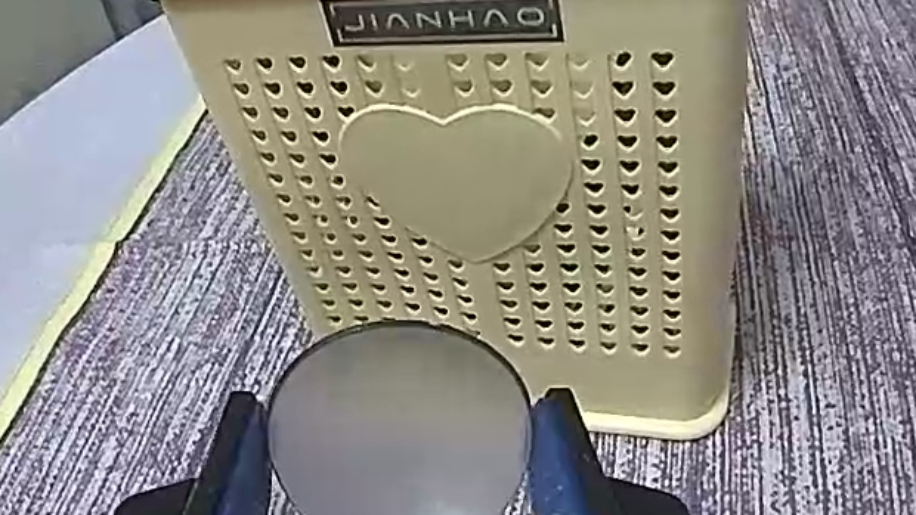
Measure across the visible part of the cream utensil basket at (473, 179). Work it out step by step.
Physical span ≈ 13.1 cm
Opposite edges: (215, 125), (741, 156)
Span in the image = √((741 − 215)² + (156 − 125)²) = 527 px
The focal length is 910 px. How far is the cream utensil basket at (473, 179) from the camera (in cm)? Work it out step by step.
Distance = focal length × physical span / span in the image = 910 × 13.1 / 527 = 22.6 cm
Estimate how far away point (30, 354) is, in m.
0.350
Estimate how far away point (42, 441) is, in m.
0.310
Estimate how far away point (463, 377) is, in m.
0.134
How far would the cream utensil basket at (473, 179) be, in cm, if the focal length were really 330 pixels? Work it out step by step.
Distance = focal length × physical span / span in the image = 330 × 13.1 / 527 = 8.2 cm
